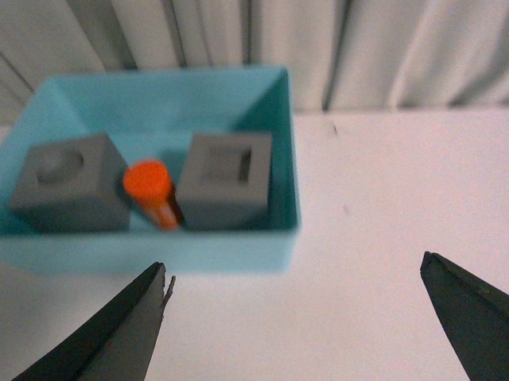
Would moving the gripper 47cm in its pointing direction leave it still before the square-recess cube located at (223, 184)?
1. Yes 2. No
2.
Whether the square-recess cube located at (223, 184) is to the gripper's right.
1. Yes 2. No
2.
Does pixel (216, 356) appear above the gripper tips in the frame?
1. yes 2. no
2.
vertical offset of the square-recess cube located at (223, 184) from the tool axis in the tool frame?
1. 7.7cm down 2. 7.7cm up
1.
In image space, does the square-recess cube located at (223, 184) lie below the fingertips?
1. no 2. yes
1.
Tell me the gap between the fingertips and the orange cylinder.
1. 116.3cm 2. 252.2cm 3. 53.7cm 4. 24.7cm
4.
